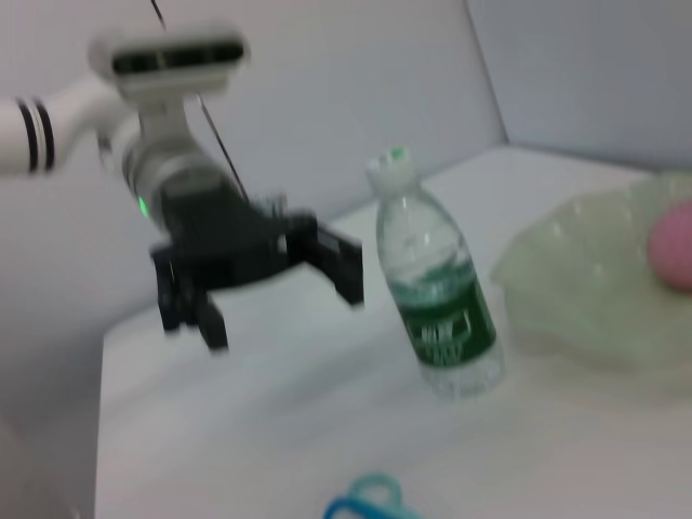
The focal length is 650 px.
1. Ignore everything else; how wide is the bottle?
about 5.8 cm
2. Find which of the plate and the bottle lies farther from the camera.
the plate
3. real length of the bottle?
about 17.7 cm
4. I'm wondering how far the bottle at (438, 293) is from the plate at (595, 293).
about 15.6 cm
